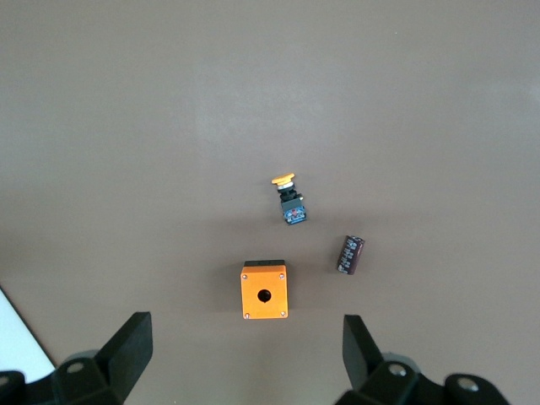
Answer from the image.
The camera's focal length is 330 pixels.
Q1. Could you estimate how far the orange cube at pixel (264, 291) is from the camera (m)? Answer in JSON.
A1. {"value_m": 0.532}

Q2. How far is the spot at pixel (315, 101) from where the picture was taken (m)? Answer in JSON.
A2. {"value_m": 0.533}

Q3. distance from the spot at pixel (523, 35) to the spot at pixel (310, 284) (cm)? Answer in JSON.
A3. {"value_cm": 53.3}

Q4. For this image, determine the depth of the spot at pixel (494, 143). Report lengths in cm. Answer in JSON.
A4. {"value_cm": 54.0}

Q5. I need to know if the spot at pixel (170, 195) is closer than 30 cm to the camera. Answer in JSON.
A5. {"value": false}

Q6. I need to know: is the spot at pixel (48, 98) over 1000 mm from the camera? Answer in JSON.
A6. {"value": false}

